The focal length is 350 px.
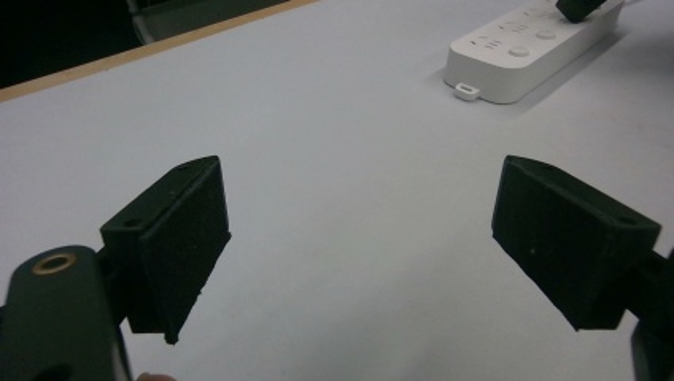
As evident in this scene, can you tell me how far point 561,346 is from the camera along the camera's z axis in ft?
0.479

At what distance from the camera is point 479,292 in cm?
16.7

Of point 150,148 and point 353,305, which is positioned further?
point 150,148

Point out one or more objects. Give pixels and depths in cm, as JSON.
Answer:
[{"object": "white power strip", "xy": [515, 53], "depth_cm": 26.9}]

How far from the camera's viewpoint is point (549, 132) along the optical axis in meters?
0.247

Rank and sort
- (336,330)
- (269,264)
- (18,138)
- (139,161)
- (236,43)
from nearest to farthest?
(336,330), (269,264), (139,161), (18,138), (236,43)

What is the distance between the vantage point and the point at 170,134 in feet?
0.954

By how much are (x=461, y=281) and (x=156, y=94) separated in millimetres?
331

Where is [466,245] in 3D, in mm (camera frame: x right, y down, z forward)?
(70, 29, 186)

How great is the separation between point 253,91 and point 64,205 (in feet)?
0.583

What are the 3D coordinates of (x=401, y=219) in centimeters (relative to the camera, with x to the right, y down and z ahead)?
(3.8, 1.7, 20.3)

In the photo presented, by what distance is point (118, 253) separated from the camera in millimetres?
67

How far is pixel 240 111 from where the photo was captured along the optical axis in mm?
305

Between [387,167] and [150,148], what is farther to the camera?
[150,148]

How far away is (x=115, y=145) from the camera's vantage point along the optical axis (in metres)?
0.287

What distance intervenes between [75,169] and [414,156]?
260 millimetres

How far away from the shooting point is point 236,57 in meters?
0.390

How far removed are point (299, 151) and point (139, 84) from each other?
22.7 cm
